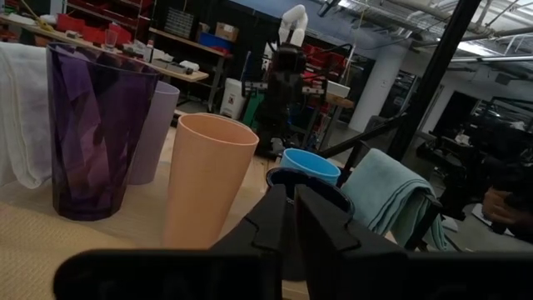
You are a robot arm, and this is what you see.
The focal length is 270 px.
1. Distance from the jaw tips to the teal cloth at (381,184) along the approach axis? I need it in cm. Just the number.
17.9
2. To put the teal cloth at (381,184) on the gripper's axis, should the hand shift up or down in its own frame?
down
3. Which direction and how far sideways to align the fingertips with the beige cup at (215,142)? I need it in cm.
left: 5.9
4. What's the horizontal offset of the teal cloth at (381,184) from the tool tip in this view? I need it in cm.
right: 11.8
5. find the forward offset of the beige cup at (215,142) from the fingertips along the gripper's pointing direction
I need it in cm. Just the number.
13.7
